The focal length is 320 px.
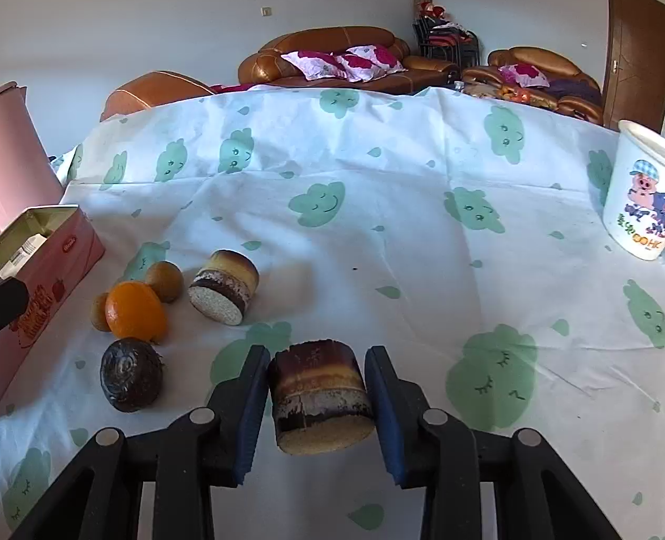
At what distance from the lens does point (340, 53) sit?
7.891ft

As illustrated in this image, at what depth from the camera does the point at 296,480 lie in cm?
11.1

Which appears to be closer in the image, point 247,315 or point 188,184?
point 247,315

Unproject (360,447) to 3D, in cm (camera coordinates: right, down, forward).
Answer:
(1.2, 7.4, 12.0)

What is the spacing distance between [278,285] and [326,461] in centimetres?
10.7

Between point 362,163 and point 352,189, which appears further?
point 362,163

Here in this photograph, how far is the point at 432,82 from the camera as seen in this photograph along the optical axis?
259.4 centimetres

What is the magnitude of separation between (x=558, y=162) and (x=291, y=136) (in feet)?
0.923

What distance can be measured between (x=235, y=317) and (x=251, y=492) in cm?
9.0

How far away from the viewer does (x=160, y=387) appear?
13.0cm

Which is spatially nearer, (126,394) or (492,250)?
(126,394)

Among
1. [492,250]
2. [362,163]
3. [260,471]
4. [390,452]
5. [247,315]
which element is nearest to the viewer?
[390,452]

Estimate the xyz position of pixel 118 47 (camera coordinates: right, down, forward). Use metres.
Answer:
(-1.473, -1.575, 1.477)

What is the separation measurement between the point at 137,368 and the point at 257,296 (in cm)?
8.2

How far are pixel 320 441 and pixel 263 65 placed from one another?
103.54 inches

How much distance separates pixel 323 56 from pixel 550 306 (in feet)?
8.462

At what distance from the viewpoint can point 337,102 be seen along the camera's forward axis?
0.304 m

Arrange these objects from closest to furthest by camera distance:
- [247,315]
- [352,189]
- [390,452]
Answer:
[390,452]
[247,315]
[352,189]

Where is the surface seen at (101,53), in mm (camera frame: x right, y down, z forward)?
(-1566, -1515, 1415)

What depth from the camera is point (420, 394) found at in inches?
3.47

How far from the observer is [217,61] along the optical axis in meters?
2.086

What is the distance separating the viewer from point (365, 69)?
7.441 feet

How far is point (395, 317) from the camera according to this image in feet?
0.546
